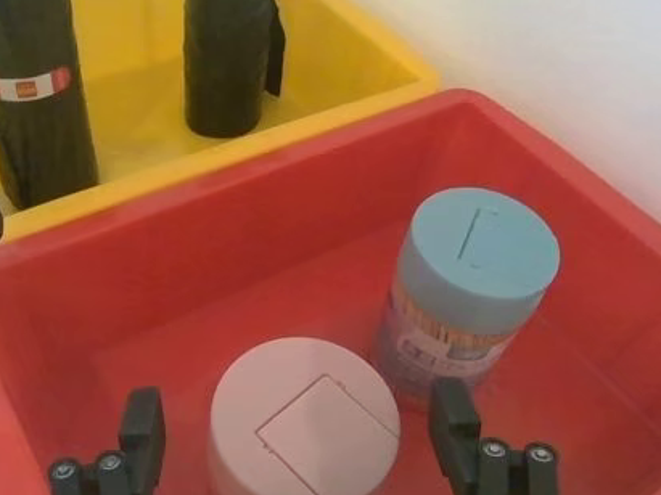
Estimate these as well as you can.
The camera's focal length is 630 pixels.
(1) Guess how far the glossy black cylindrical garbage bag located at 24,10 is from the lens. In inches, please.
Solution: approx. 8.5 in
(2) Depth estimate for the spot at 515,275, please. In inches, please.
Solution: approx. 7.8 in
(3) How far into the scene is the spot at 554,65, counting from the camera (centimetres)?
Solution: approx. 29.7 cm
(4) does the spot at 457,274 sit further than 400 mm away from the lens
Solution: no
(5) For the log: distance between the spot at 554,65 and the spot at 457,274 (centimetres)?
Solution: approx. 14.7 cm
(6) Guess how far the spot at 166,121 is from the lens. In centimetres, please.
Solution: approx. 35.2 cm
